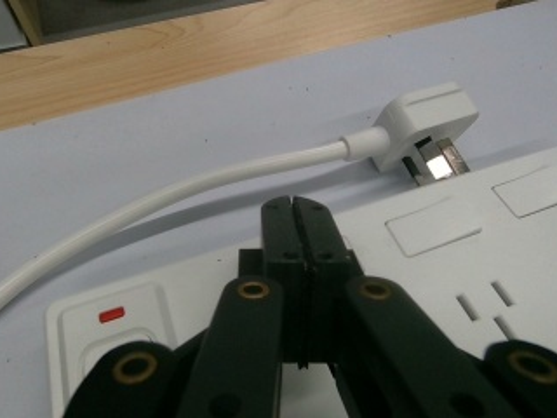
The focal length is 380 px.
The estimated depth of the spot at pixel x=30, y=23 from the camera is 107.7 centimetres.
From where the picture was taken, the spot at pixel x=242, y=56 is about 24.5 centimetres away.
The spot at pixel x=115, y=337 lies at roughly 9.8 centimetres from the camera.
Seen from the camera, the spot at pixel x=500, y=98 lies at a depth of 20.5 centimetres.
